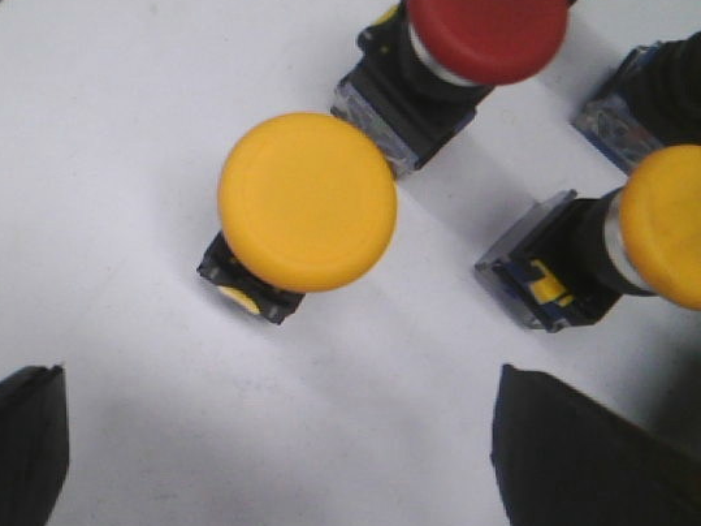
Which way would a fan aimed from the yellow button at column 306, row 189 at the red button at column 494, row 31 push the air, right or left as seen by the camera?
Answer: right
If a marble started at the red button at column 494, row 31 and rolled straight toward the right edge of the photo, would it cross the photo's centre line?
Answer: no
